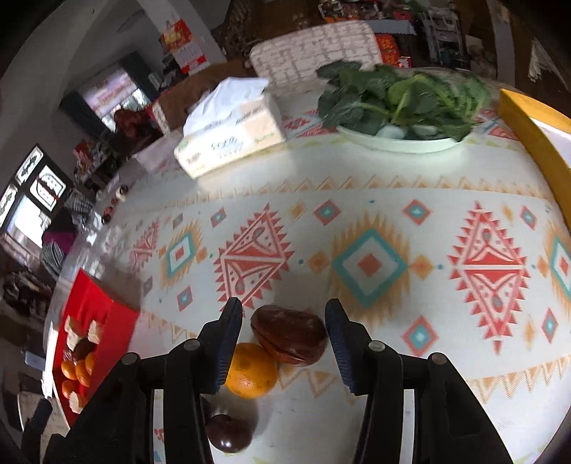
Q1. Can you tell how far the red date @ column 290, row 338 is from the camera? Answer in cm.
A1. roughly 10.1 centimetres

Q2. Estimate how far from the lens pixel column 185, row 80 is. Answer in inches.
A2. roughly 23.2 inches

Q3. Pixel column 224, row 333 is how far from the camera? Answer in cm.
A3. roughly 8.5 centimetres

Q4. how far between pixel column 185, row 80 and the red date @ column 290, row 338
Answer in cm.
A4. roughly 90.6 centimetres

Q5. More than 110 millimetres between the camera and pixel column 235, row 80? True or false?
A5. true

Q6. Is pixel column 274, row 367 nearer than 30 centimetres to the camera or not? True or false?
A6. true

